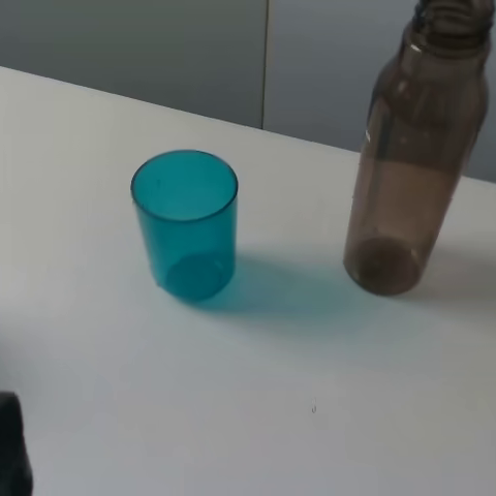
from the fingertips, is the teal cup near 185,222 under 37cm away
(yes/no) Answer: yes
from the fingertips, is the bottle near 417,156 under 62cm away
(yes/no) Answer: yes
